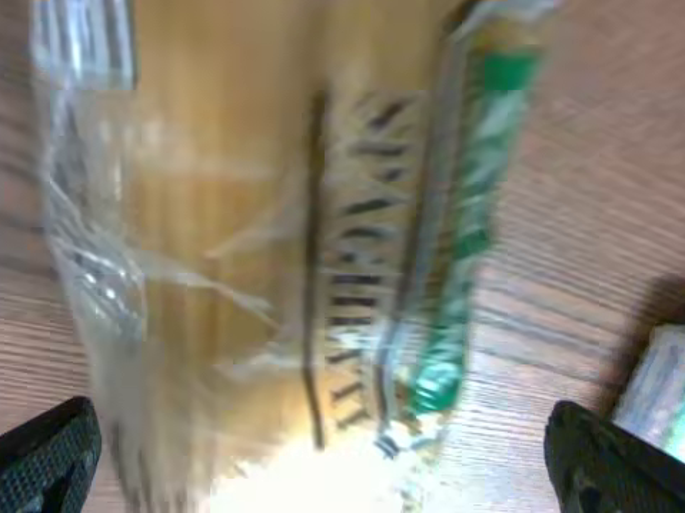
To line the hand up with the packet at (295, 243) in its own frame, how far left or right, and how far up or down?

left 0.6 centimetres; up 2.8 centimetres

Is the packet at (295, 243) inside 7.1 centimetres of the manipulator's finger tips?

yes

